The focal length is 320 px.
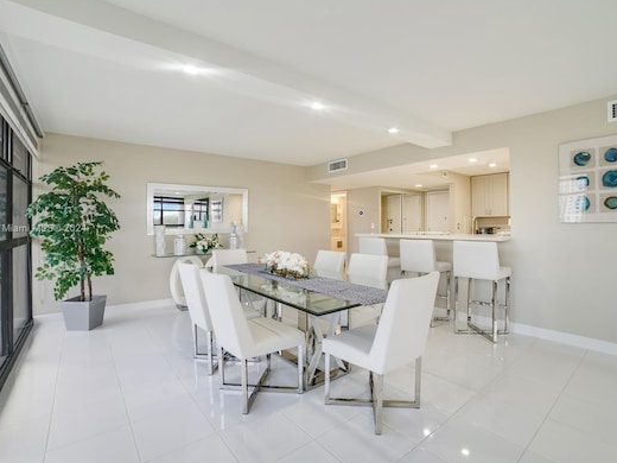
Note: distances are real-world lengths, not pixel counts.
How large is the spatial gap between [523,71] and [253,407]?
3.26 m

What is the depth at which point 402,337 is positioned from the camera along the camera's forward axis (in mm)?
1924

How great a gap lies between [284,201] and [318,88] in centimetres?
370

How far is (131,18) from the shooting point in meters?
1.88

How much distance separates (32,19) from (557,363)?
448 centimetres

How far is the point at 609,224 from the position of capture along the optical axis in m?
3.04

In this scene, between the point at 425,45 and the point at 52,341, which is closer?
the point at 425,45

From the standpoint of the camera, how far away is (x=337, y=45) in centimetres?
218

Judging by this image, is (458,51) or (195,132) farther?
(195,132)

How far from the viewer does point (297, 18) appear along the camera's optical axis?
6.23 feet

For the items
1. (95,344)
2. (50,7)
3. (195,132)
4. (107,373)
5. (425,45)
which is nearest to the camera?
(50,7)

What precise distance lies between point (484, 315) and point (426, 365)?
5.26 feet

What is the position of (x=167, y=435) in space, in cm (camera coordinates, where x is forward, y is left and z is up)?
(192, 83, -120)

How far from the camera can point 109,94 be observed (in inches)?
118

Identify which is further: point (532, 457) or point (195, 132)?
point (195, 132)

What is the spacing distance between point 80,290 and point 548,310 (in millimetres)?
5768

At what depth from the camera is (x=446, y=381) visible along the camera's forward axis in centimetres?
254

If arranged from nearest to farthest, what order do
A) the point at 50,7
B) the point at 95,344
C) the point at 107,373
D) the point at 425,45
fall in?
the point at 50,7 < the point at 425,45 < the point at 107,373 < the point at 95,344

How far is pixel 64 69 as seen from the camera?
2520 millimetres

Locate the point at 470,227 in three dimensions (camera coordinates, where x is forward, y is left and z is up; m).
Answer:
(7.35, -3.76, 0.10)

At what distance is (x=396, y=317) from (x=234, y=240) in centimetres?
405

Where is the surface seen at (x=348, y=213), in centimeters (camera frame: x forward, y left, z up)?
(810, -102, 47)

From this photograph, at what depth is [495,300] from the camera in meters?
3.50
